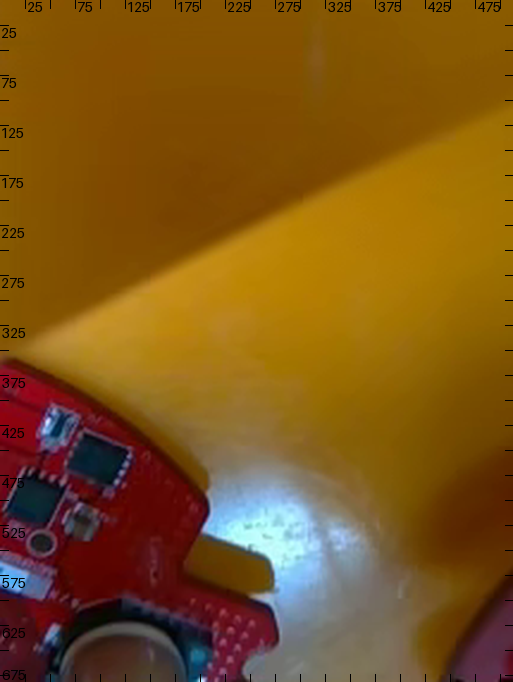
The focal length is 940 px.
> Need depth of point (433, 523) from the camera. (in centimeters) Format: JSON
{"value_cm": 11.9}
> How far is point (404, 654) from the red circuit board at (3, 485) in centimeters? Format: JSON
{"value_cm": 5.9}
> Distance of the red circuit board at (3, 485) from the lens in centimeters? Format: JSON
{"value_cm": 11.0}
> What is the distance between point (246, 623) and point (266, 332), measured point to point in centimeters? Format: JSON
{"value_cm": 4.0}
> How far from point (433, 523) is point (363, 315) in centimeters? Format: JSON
{"value_cm": 3.1}
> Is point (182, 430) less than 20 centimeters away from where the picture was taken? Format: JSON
{"value": true}
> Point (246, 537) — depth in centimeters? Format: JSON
{"value_cm": 11.9}
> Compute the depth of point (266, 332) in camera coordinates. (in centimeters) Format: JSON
{"value_cm": 10.3}
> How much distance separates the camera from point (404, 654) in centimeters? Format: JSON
{"value_cm": 13.0}
